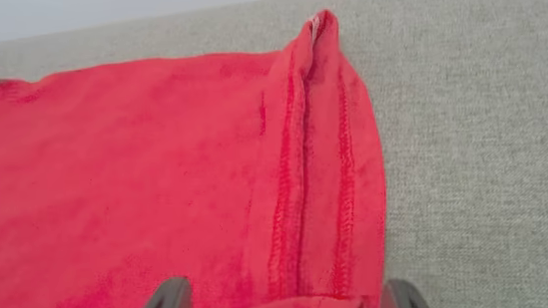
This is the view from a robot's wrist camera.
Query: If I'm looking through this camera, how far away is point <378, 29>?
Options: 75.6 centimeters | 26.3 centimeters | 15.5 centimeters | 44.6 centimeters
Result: 26.3 centimeters
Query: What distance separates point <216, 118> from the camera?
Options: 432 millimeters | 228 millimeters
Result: 228 millimeters
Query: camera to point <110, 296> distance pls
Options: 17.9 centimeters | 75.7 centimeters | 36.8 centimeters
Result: 17.9 centimeters
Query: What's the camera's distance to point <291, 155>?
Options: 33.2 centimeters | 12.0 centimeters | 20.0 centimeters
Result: 20.0 centimeters
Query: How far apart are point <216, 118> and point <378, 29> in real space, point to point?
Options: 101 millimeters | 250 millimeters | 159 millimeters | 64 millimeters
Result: 101 millimeters
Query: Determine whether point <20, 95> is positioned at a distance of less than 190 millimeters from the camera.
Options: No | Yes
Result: No
